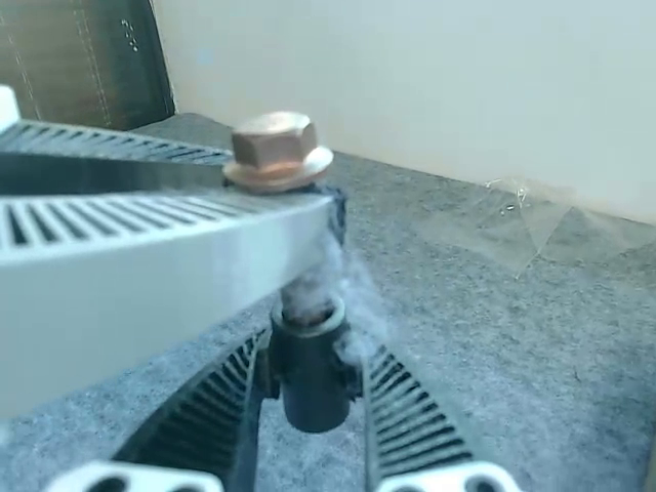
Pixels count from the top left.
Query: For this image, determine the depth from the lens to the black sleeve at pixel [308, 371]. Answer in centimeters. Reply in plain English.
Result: Approximately 11.0 centimetres.
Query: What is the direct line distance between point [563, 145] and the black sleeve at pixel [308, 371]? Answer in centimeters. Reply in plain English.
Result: Estimated: 40.0 centimetres.
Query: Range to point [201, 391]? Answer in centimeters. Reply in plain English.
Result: 9.2 centimetres from the camera.
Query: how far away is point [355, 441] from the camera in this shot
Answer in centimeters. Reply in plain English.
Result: The depth is 24.2 centimetres.
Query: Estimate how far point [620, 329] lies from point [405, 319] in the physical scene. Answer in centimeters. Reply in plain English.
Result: It's about 14.1 centimetres.
